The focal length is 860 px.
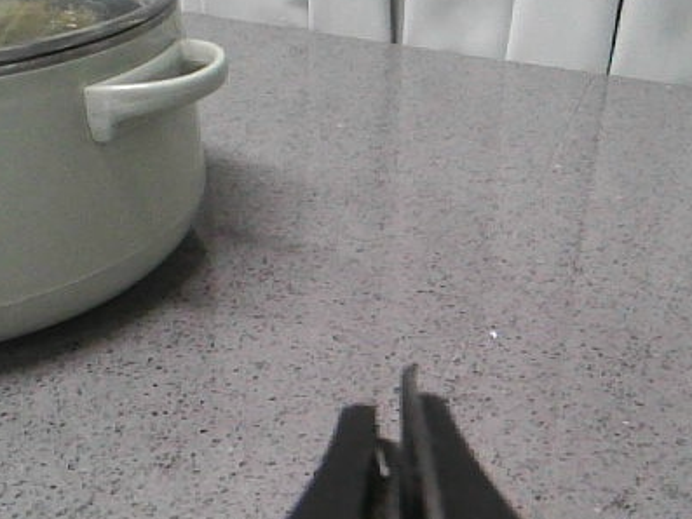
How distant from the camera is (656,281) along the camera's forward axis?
45.5 cm

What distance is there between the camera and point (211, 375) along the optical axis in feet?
1.27

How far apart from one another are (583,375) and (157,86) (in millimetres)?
225

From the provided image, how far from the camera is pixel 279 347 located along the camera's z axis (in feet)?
1.33

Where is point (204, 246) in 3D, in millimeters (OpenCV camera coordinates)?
(-78, -7, 481)

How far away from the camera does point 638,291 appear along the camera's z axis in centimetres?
44.6

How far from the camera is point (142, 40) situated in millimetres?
369

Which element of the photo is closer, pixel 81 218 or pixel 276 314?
pixel 81 218

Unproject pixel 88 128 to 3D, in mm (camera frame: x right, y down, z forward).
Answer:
(-105, -54, 356)

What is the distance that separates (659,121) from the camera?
0.64m

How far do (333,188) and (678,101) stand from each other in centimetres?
31.8

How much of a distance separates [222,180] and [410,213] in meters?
0.12

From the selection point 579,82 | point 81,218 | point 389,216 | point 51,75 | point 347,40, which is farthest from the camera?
point 347,40

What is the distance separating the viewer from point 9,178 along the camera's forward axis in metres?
0.34

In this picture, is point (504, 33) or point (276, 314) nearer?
point (276, 314)

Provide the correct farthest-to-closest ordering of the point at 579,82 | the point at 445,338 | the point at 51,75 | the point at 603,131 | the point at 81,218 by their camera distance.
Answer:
the point at 579,82 > the point at 603,131 > the point at 445,338 > the point at 81,218 > the point at 51,75

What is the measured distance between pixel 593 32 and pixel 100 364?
51.9 cm

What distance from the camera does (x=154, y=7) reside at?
0.38 meters

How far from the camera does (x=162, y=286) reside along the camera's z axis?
0.45 meters

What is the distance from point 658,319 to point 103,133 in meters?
0.28

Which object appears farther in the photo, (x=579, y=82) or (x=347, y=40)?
(x=347, y=40)

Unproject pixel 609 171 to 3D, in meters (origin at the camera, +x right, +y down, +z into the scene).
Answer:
(0.177, -0.059, 0.569)

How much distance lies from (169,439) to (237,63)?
1.479 feet
